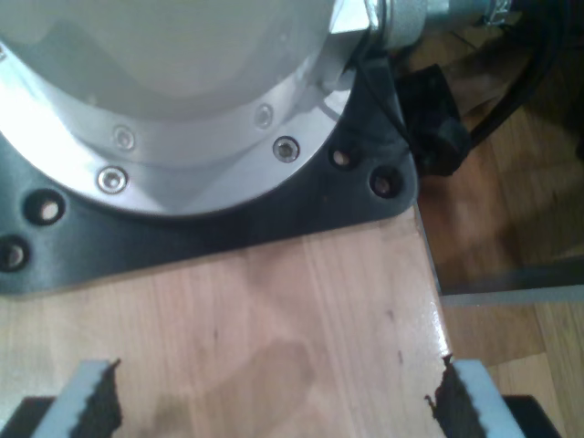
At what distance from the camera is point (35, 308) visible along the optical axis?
17.6cm

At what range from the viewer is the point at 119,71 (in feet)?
0.27

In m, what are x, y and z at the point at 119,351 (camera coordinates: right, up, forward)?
(-0.055, -0.041, 0.178)

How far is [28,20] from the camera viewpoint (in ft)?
0.23

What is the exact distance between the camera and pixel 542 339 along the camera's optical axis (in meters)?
0.99

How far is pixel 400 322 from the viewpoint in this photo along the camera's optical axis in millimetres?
193

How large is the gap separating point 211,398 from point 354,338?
51 mm

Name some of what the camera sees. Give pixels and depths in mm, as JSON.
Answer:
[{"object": "black arm base plate", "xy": [228, 219], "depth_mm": 167}]

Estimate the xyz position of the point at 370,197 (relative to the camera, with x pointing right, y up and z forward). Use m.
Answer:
(0.027, 0.009, 0.192)

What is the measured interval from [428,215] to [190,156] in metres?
0.97

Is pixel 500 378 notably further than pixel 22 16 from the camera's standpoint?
Yes

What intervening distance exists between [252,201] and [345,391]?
72mm

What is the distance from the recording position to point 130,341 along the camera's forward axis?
0.589 feet

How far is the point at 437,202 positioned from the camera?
1060 mm

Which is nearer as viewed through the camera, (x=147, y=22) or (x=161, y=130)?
(x=147, y=22)

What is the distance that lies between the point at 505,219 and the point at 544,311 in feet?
0.61

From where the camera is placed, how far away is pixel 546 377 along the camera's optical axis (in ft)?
3.22
